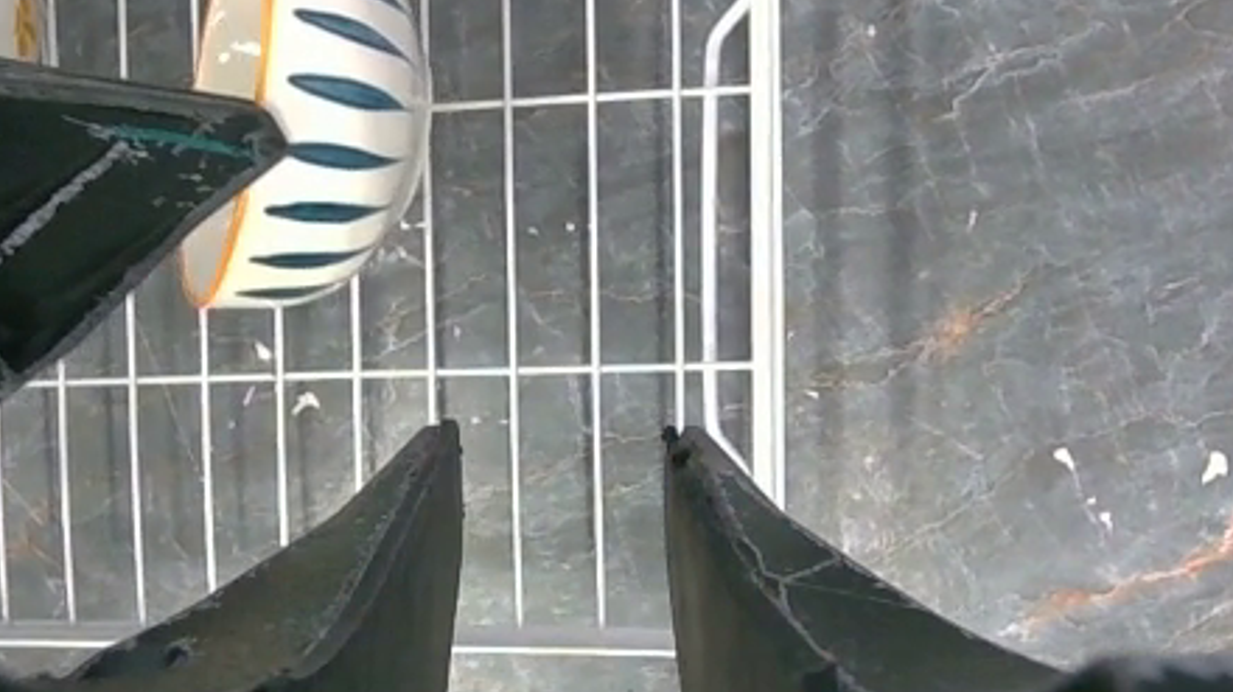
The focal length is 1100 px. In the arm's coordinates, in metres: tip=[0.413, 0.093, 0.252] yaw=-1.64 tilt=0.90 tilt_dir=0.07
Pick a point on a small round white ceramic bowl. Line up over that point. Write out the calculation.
Small round white ceramic bowl: pixel (309, 35)
Where the gripper would land: (676, 389)
Offset right in the image ≈ -0.075 m
Offset up in the image ≈ 0.087 m
Image right, in the arm's axes = (cos(yaw), sin(yaw)) = (cos(-1.64), sin(-1.64)) = (-0.069, -0.998)
Image up, in the arm's axes = (-sin(yaw), cos(yaw)) = (0.998, -0.069)
Move = offset right · image right + offset up · image up = -0.075 · (-0.069, -0.998) + 0.087 · (0.998, -0.069) = (0.092, 0.069) m
New position = tip + move = (0.413, 0.093) + (0.092, 0.069) = (0.505, 0.162) m
Length of the move = √(0.092² + 0.069²) = 0.115 m
Already lined up (within 0.02 m)? 0.115 ≥ 0.02, so no
